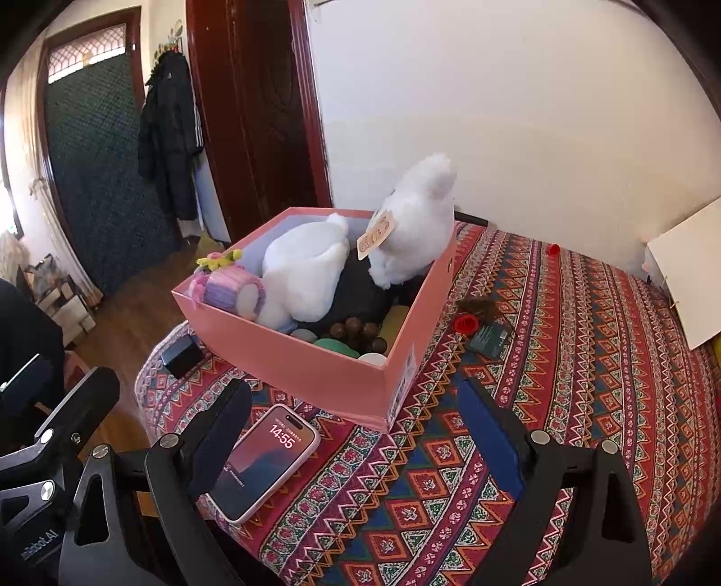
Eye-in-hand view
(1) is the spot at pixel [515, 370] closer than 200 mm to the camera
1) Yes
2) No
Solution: 2)
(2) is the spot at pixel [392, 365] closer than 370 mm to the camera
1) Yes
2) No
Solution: 1)
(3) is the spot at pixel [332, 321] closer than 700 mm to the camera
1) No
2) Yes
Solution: 2)
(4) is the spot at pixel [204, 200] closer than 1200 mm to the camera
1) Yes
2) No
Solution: 2)
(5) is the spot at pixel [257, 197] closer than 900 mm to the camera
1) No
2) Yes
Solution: 1)
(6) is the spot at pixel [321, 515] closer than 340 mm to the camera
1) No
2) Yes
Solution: 2)
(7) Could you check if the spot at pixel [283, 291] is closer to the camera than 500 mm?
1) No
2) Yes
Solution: 2)
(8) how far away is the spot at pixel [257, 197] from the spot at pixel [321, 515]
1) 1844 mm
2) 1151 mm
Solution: 1)
